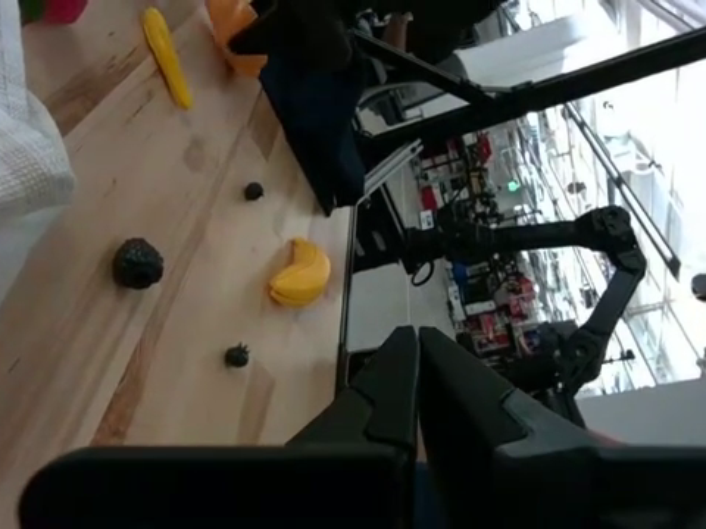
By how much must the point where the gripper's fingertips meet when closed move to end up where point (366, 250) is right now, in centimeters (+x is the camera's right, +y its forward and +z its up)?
(1.2, 81.5, 4.7)

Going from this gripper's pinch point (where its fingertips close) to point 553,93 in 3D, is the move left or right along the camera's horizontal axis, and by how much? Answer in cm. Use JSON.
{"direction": "right", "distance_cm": 28.5}

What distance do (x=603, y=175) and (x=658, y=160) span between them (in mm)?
429

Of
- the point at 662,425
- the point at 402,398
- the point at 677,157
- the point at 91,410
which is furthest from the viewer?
the point at 677,157

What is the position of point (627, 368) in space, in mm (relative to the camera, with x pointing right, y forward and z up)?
(2239, 3729, -846)

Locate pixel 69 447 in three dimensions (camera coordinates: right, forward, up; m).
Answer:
(-0.116, 0.200, -0.075)

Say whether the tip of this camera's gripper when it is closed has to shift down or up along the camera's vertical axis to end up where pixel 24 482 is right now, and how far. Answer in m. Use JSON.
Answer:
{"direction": "down", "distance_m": 0.060}

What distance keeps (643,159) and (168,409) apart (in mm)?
4395

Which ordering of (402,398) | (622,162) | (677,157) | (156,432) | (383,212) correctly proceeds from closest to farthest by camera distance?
(402,398), (156,432), (383,212), (677,157), (622,162)

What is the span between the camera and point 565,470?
0.041 m

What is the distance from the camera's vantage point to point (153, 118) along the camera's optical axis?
310 mm

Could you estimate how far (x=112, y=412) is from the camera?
0.734 feet

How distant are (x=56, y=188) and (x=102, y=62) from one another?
0.544ft

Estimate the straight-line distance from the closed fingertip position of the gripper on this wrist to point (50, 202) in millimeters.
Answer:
124

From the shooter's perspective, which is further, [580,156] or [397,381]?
[580,156]

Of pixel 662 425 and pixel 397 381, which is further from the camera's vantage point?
pixel 662 425

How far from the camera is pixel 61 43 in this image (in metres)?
0.252

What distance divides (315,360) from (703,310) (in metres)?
3.903

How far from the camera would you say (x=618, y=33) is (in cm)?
332.7

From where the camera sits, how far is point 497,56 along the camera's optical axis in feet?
11.314

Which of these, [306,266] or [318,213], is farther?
[318,213]

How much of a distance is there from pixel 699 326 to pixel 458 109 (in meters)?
3.619

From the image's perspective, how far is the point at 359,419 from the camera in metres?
0.064

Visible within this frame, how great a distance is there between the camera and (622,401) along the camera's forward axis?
3076 millimetres

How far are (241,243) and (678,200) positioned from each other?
4033 millimetres

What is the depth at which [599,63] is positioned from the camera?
0.672m

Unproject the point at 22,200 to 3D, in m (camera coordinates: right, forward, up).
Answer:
(-0.097, 0.144, 0.019)
